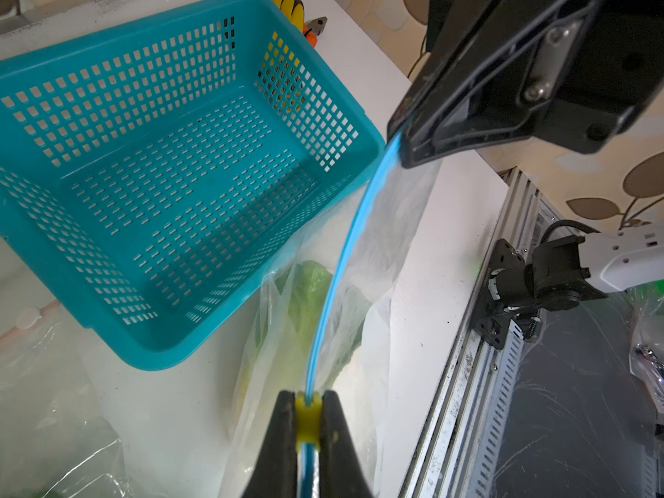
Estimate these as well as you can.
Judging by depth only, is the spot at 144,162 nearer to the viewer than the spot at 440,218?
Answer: Yes.
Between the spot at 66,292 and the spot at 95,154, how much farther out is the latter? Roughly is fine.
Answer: Around 11 centimetres.
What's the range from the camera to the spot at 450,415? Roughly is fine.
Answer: Around 42 centimetres.
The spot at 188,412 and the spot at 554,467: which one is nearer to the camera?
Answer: The spot at 188,412.
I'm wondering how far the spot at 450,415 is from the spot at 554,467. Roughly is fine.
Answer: Around 22 centimetres.
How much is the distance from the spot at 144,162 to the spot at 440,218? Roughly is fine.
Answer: Around 48 centimetres.
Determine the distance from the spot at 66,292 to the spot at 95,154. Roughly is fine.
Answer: Around 19 centimetres.
